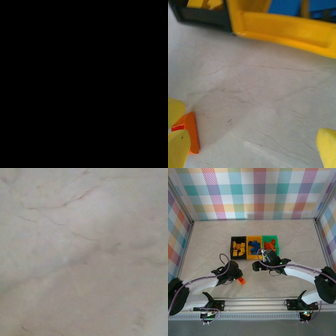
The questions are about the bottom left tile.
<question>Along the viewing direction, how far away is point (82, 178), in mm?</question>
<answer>121 millimetres</answer>
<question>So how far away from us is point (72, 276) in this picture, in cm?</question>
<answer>12.3 centimetres</answer>
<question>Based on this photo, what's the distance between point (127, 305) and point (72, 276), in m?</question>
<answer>0.041 metres</answer>
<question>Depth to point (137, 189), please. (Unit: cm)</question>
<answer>14.2 centimetres</answer>
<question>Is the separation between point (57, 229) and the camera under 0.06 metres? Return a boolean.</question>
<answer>false</answer>
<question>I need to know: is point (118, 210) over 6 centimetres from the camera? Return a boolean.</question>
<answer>true</answer>
